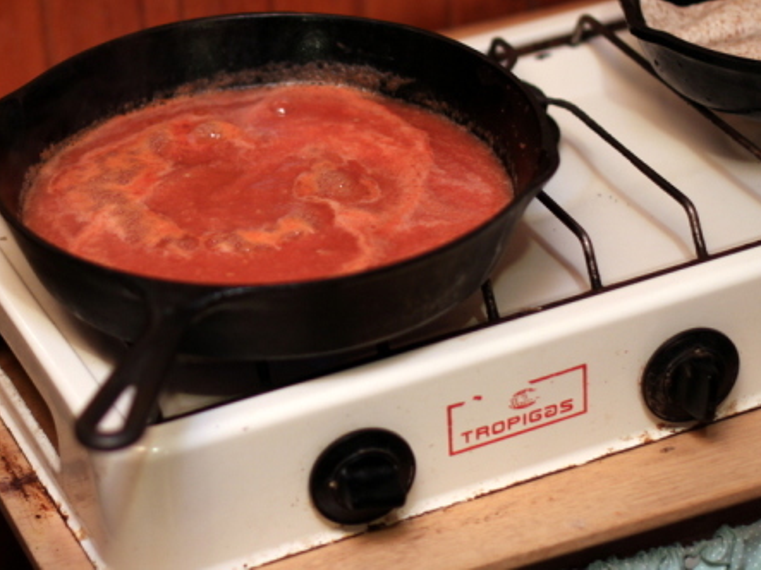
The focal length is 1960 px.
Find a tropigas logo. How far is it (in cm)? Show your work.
Pixel: (517, 409)
Endpoints: (449, 435), (586, 385)
Size in the image = sqrt((586 - 449)**2 + (435 - 385)**2) = 146 px
Physical size ~ 6.8 cm
Depth = focal length * physical size / size in the image = 1960 * 6.8 / 146 = 91.3 cm
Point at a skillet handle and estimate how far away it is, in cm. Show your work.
Pixel: (136, 382)
Endpoints: (93, 448), (182, 306)
Size in the image = sqrt((182 - 93)**2 + (448 - 306)**2) = 168 px
Physical size ~ 6.7 cm
Depth = focal length * physical size / size in the image = 1960 * 6.7 / 168 = 78.2 cm
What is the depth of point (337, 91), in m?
1.061
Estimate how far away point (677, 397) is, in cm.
94.0
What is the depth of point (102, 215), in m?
0.951
